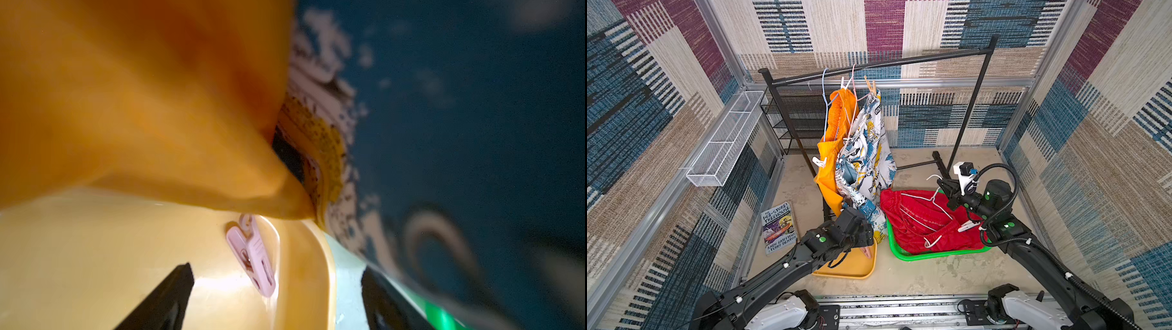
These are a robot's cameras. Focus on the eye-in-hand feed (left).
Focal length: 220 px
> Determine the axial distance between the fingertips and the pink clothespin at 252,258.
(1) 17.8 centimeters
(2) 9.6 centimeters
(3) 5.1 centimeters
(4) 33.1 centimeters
3
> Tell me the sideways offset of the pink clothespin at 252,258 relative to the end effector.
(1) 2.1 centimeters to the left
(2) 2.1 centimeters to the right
1
